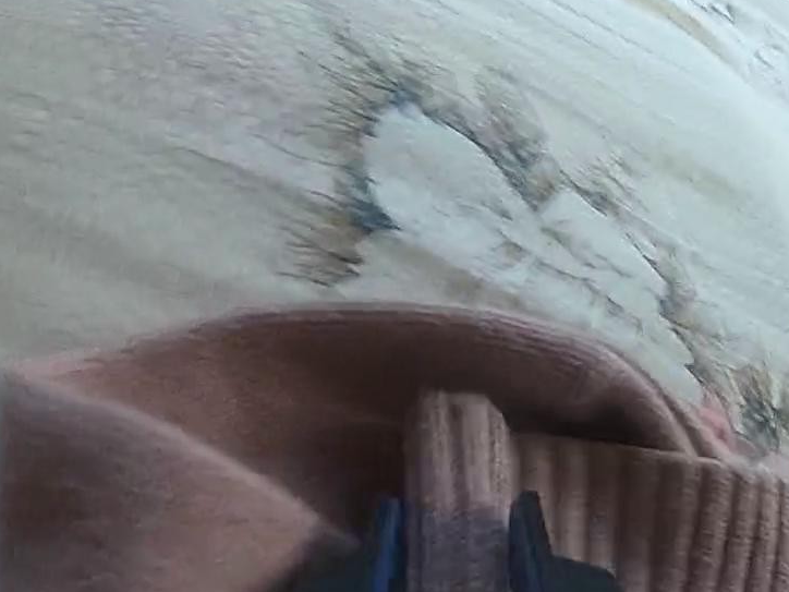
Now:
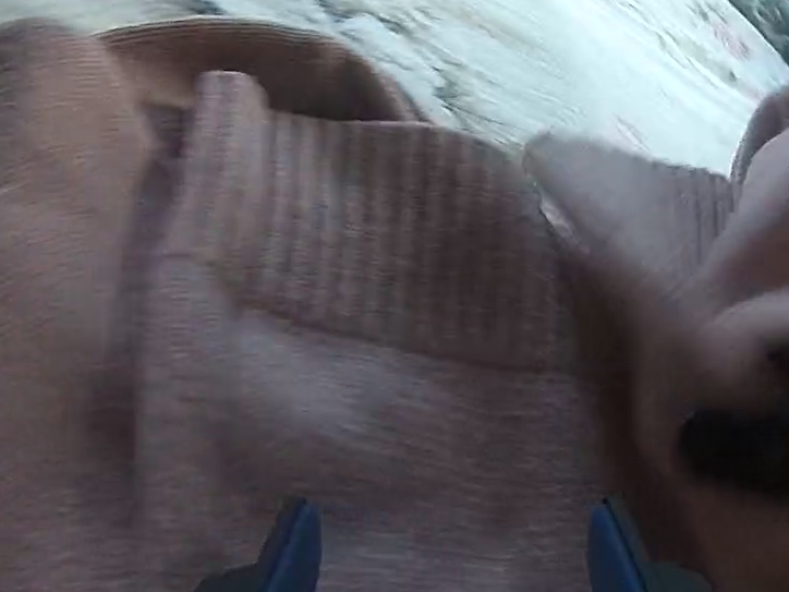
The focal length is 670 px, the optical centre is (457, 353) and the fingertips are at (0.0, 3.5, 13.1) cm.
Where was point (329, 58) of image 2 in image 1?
[579, 372]
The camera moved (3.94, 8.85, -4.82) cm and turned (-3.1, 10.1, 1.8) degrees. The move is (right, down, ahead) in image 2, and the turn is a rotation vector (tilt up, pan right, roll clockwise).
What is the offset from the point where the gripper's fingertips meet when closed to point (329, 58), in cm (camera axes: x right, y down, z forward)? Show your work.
Match in image 1: (579, 372)
Lens distortion: too large to triangulate
Depth by eye ≈ 19.4 cm
Right of the camera ≈ -4.0 cm
Down from the camera ≈ -9.3 cm
Offset = (right, down, depth) − fingertips = (-4.0, -9.3, 19.4) − (0.0, 3.5, 13.1) = (-4.0, -12.8, 6.3) cm
Would the fingertips close on that exact spot? no
